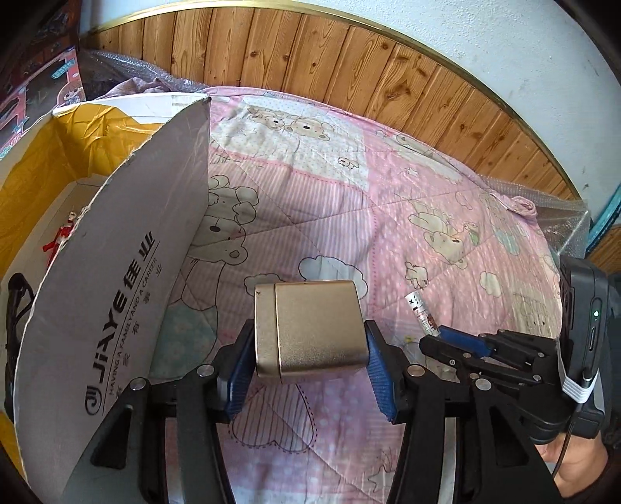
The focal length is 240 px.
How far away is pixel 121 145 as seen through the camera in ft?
0.517

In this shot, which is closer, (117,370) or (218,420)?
(218,420)

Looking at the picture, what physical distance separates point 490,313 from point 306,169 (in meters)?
0.322

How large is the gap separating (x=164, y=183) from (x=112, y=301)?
0.072 metres

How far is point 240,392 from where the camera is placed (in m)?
0.075

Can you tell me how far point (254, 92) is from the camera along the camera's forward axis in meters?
0.384

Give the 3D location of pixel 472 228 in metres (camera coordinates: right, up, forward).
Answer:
(0.282, 0.060, 0.344)

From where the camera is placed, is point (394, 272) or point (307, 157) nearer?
point (394, 272)

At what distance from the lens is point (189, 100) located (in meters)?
0.132

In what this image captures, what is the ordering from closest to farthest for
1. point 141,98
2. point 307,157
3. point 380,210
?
point 141,98 < point 380,210 < point 307,157

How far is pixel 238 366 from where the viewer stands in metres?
0.079

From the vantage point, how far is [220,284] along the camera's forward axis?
0.189m

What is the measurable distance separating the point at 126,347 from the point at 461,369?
21.7cm

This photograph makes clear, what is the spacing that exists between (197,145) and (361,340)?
0.546 ft

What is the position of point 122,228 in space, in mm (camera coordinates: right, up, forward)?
(-87, 16, 85)

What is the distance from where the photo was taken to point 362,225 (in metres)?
0.267

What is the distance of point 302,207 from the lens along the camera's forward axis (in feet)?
0.850

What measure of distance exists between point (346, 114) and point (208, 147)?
35.8 cm

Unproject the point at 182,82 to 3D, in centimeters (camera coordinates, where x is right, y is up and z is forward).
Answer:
(-28.3, 40.1, 35.8)

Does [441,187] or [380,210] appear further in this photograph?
[441,187]

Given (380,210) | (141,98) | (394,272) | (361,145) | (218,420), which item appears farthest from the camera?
(361,145)

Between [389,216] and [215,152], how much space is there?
0.803 feet

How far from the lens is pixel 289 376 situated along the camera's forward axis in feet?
0.323
